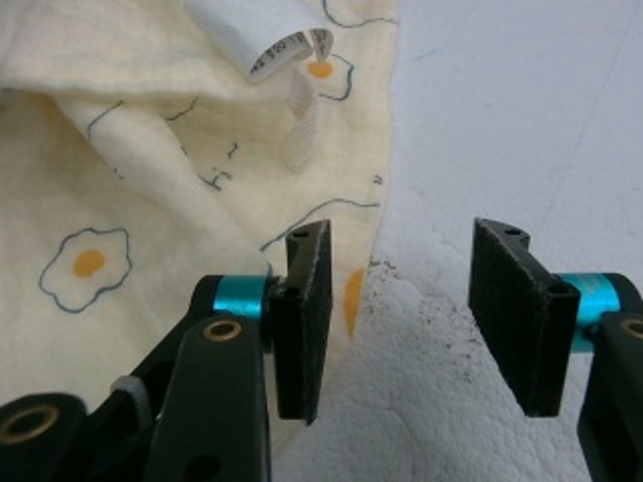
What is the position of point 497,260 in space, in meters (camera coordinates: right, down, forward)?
(0.035, 0.004, 0.084)

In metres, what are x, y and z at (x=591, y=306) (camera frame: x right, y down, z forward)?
(0.045, 0.011, 0.069)

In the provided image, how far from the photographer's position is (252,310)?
7.7cm

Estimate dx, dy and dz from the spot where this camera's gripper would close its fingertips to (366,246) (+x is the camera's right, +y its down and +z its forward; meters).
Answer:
(-0.003, -0.005, 0.028)

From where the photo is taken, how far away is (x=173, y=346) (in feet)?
0.24

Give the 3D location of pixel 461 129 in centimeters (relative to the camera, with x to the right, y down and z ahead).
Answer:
(5.5, -4.4, 16.8)

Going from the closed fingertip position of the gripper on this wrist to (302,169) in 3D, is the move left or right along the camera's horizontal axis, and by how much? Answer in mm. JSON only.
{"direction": "left", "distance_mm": 24}

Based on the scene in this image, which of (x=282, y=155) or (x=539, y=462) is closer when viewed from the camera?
(x=539, y=462)

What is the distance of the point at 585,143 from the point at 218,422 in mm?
170

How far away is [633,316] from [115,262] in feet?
0.38

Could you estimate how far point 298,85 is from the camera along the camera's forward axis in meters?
0.14

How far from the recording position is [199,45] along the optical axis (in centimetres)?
13.0

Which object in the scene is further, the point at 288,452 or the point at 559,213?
the point at 559,213

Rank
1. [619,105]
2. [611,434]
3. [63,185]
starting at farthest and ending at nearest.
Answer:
[619,105]
[63,185]
[611,434]

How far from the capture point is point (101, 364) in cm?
10.3

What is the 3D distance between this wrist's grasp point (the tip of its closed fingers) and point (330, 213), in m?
0.03

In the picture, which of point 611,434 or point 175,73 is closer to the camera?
point 611,434

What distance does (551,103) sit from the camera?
17.5 cm

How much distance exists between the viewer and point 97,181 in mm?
126

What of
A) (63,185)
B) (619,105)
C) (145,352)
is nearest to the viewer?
(145,352)

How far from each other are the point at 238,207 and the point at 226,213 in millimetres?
21

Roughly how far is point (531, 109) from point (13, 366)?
189 mm

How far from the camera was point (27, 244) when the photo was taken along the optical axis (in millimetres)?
121

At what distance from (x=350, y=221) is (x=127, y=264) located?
6.4 centimetres

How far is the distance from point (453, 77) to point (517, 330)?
0.14m

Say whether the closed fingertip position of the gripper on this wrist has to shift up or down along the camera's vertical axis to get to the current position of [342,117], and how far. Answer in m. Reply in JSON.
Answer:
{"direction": "up", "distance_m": 0.055}

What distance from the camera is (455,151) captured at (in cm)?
16.2
